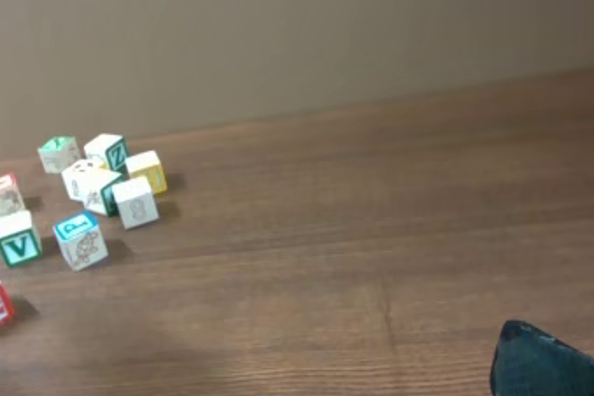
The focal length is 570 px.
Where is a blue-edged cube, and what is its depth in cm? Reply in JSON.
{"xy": [16, 233], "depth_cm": 45.3}
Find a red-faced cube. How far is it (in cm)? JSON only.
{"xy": [0, 190], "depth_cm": 52.3}
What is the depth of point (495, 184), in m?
0.439
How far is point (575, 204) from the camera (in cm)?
39.9
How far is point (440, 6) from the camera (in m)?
0.578
